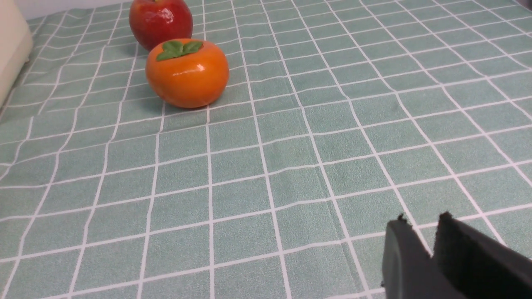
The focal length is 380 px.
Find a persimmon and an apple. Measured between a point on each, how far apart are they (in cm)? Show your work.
Persimmon: pixel (187, 72), depth ≈ 36.5 cm
Apple: pixel (160, 21), depth ≈ 46.2 cm
Offset across the image ≈ 10.0 cm
Depth offset = 46.2 - 36.5 = 9.7 cm
Total distance = √(offset across the image² + depth offset²) = √(10.0² + 9.7²) = 13.9 cm
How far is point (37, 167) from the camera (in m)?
0.36
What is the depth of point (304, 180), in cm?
31.0
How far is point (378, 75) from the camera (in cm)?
41.5
